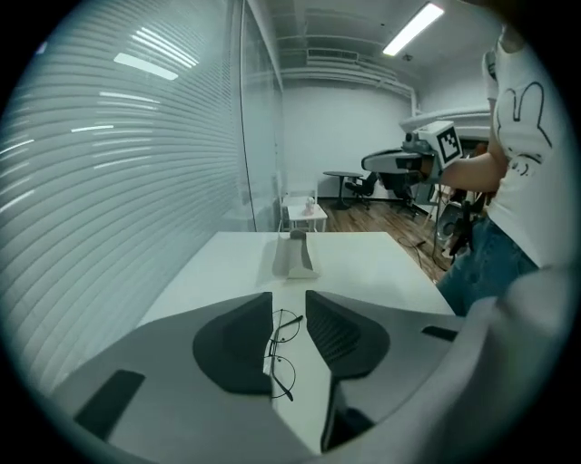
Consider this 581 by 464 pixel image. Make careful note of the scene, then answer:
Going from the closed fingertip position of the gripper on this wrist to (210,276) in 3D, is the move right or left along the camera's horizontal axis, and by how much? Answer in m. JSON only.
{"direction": "left", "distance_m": 0.189}

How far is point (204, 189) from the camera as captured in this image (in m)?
0.430

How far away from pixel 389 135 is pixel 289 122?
2.412m

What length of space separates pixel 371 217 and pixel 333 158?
155.1cm

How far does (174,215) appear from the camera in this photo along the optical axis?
0.304 m

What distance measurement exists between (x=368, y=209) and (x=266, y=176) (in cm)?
238.1

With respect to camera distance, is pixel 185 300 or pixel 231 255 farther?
pixel 231 255

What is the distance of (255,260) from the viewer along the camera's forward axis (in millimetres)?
328

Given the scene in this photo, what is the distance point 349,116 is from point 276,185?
251.7cm

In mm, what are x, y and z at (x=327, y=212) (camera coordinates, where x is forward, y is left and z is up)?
(2569, -727, 323)

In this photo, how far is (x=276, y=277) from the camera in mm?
279

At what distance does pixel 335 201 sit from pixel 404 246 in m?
1.902

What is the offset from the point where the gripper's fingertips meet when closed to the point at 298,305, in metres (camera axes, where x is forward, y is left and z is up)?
(0.110, -0.007, -0.081)

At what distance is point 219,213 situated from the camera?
537 millimetres

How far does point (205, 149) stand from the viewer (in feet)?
1.327

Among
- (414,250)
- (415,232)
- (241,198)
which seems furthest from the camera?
(415,232)

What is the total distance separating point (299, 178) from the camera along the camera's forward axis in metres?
1.538

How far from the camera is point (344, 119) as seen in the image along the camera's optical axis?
240.4cm

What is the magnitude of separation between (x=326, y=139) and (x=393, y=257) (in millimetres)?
3142

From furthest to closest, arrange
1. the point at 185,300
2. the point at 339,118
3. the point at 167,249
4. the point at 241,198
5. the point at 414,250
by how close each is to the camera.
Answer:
the point at 339,118, the point at 414,250, the point at 241,198, the point at 167,249, the point at 185,300

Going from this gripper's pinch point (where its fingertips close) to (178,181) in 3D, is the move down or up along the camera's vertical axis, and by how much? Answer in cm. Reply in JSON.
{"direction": "up", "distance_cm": 18.6}

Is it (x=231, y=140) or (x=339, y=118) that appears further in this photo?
(x=339, y=118)

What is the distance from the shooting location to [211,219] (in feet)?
1.597

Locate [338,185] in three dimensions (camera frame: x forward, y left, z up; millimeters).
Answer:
(3078, -1161, 1052)

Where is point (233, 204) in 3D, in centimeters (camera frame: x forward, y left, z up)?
(67.0, 28.8, 12.9)

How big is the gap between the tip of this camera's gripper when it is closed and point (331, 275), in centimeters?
19.2

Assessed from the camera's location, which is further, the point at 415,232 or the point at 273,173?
the point at 415,232
